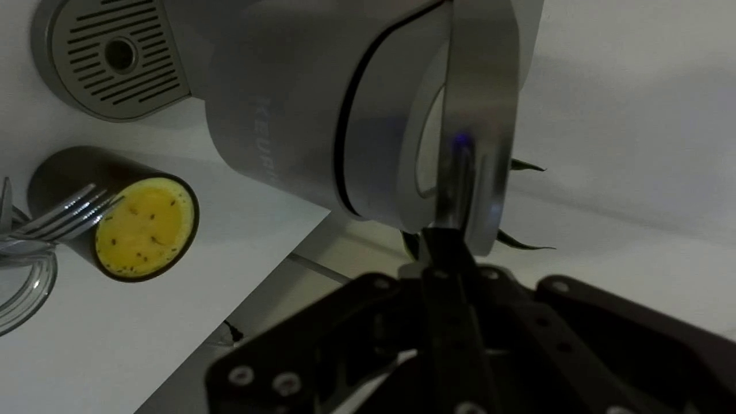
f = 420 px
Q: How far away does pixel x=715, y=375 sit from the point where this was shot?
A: The camera sees pixel x=715, y=375 at a depth of 0.09 meters.
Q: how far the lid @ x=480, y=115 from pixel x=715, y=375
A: The vector from the lid @ x=480, y=115 to pixel x=715, y=375 has a length of 0.10 meters.
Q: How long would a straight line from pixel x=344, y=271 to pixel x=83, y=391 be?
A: From pixel x=344, y=271 to pixel x=83, y=391 it is 0.97 meters.
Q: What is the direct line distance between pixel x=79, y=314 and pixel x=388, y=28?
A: From pixel x=79, y=314 to pixel x=388, y=28 it is 0.43 meters.
